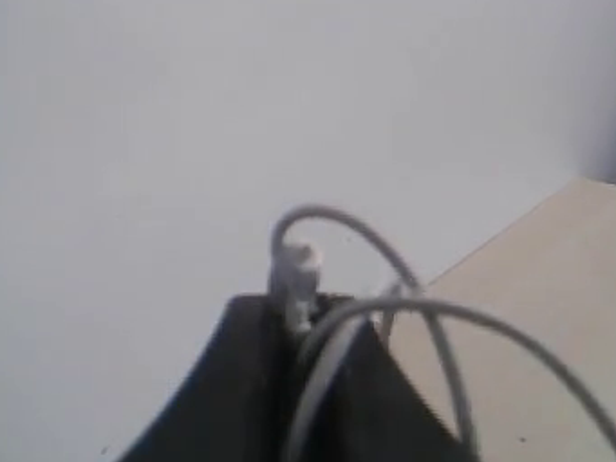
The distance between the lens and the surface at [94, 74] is 417 millimetres.
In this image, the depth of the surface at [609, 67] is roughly 827 millimetres.
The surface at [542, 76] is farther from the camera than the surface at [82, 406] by 263 millimetres.
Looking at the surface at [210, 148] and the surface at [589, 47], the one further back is the surface at [589, 47].
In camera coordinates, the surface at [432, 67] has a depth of 620 millimetres.
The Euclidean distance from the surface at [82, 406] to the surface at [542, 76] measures 464 millimetres.
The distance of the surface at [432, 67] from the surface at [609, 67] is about 286 millimetres.
